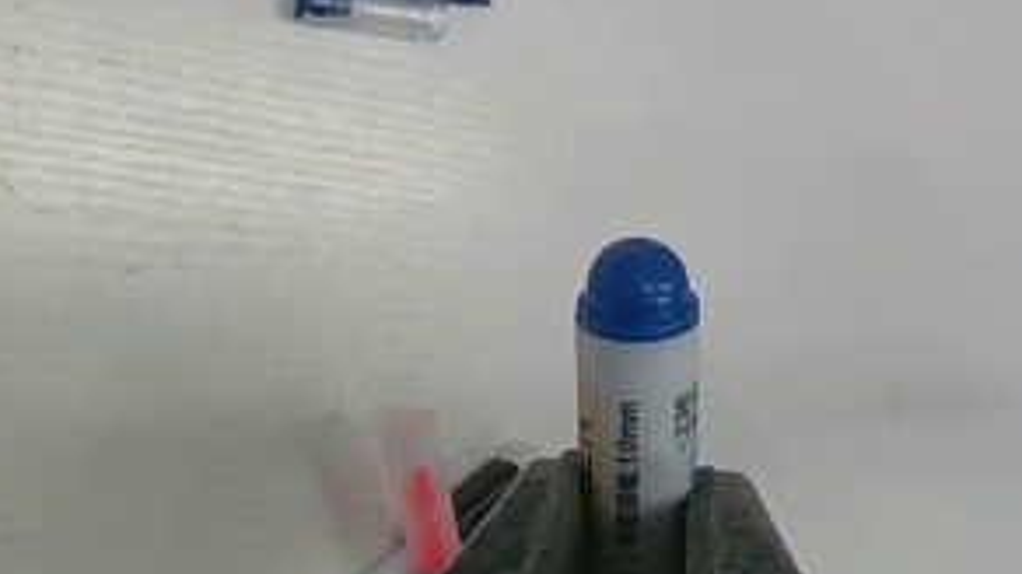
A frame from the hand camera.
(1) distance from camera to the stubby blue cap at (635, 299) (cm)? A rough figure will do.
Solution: 13 centimetres
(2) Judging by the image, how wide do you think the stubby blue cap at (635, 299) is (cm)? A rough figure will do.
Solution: 1 centimetre
